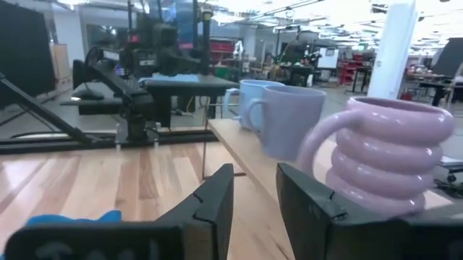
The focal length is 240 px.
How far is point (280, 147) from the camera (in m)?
0.34
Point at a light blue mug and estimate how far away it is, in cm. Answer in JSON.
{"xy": [251, 86], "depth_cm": 43.0}
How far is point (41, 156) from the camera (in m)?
0.62
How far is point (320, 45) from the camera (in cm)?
457.5
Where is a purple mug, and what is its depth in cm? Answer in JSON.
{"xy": [391, 131], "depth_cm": 19.4}
